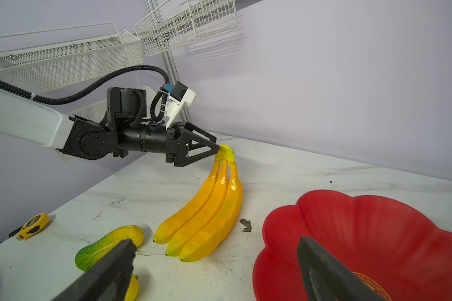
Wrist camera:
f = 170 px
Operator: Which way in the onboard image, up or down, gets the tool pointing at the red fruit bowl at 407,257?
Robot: In the gripper's camera frame, the direction toward the red fruit bowl at 407,257 is down.
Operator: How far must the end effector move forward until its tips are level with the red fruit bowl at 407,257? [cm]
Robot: The fingertips would draw level with the red fruit bowl at 407,257 after a forward move of 7.9 cm.
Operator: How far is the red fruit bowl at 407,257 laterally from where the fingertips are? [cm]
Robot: To line the gripper up with the red fruit bowl at 407,257, it needs to move 25.6 cm right.
